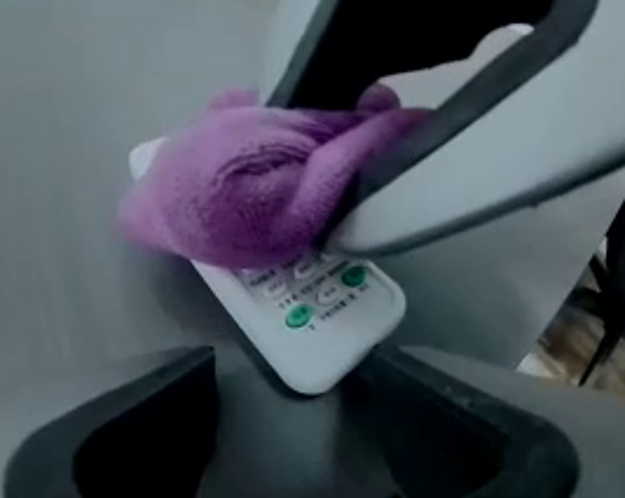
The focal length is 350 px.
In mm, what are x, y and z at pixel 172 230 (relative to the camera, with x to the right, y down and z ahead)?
(-35, -4, 84)

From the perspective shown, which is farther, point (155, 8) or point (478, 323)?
point (155, 8)

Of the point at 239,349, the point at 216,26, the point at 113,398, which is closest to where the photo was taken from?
the point at 113,398

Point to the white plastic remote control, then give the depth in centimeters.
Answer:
(314,307), 10.9 centimeters

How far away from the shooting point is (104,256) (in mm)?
131

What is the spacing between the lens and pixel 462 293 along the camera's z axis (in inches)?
5.84

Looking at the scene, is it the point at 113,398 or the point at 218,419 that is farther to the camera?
the point at 218,419

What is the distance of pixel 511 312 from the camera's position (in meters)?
0.146

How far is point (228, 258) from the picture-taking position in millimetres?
87

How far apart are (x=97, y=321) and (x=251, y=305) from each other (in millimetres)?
59

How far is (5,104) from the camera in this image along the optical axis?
18.7 cm

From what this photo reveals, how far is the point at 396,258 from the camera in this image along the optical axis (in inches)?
6.14

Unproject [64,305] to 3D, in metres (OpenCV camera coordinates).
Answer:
(-0.091, 0.024, 0.114)

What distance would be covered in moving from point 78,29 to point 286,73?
37.6 cm

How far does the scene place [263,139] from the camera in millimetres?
86

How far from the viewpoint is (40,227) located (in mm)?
132

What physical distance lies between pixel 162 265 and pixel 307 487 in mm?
93

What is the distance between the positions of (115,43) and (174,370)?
1.138 feet
